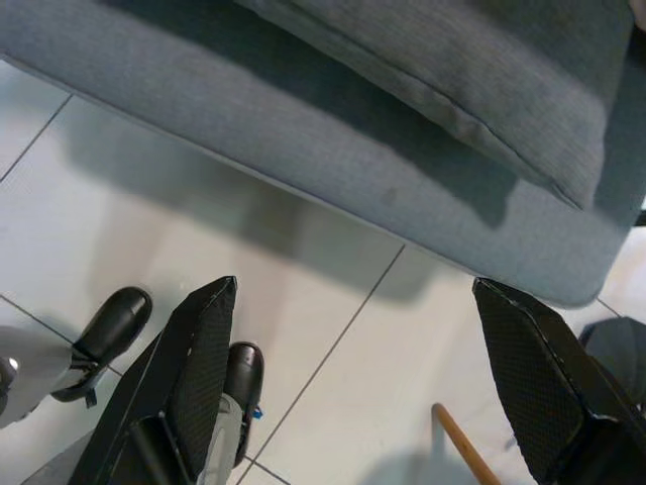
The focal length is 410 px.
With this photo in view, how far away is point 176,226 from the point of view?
2.061 feet

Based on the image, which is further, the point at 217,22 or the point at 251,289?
the point at 251,289

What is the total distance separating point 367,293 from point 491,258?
35.8cm

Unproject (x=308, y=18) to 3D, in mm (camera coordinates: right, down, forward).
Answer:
(-8, -119, 222)

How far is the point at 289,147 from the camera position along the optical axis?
304 millimetres

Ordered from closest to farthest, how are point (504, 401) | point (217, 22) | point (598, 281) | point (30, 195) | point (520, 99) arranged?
point (504, 401), point (520, 99), point (217, 22), point (598, 281), point (30, 195)

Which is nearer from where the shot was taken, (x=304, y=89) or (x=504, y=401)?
(x=504, y=401)

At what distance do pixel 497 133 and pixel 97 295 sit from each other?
610 millimetres

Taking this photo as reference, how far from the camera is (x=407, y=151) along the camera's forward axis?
30.7cm

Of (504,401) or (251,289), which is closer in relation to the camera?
(504,401)

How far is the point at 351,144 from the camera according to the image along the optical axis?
302 millimetres

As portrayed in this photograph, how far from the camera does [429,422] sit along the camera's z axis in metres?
0.70

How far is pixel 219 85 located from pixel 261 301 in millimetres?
412

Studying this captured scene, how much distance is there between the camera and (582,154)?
0.740 feet

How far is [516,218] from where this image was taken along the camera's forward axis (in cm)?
32.7

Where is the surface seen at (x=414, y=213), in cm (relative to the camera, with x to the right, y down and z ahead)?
(7.1, -1.8, 31.9)

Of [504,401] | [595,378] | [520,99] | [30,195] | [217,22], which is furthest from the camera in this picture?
[30,195]

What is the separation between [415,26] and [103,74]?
222 mm

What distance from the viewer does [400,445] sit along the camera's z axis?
0.70m

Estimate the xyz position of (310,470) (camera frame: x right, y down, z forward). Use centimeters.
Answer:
(-2.1, 38.6, 66.8)

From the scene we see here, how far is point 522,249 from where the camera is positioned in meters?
0.33

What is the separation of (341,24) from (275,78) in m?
0.09

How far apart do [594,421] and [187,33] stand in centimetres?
31.4
